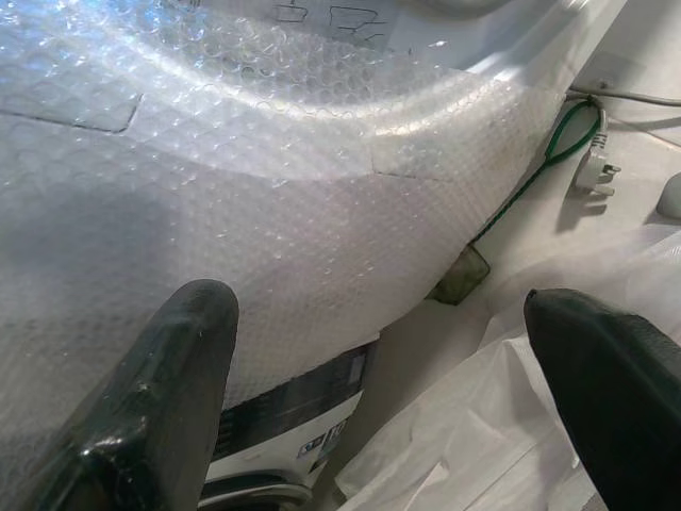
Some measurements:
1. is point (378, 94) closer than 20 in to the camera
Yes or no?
yes
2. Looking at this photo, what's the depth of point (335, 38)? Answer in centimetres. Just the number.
23.3
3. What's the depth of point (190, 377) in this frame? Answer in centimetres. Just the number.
6.9
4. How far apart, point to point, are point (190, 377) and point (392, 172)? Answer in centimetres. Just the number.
23.4
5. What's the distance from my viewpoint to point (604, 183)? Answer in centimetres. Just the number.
44.7
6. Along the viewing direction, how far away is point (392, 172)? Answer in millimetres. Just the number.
283
